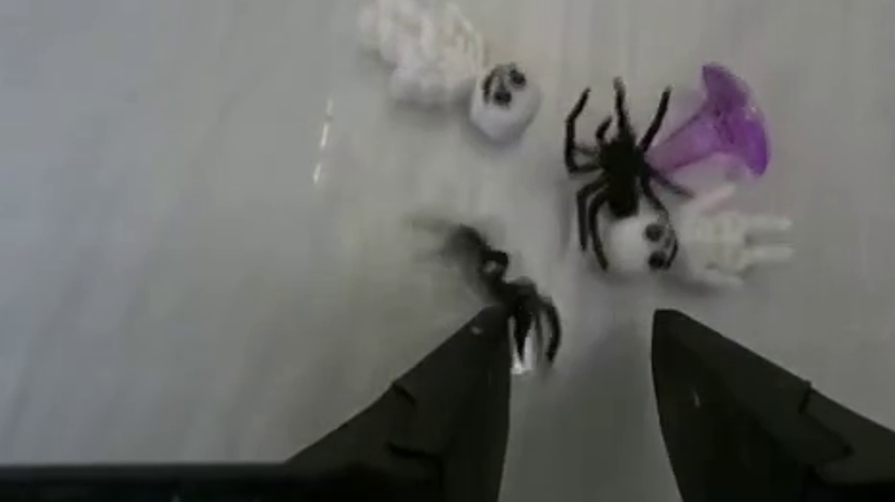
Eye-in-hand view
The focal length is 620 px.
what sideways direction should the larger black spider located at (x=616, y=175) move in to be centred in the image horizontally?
left

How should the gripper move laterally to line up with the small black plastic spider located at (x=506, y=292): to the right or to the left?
left

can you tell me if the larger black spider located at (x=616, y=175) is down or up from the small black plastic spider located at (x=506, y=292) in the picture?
up

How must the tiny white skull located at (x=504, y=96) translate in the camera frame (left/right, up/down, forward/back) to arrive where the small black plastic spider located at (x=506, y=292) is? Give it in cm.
0.0 cm right, 3.5 cm down, 0.2 cm back

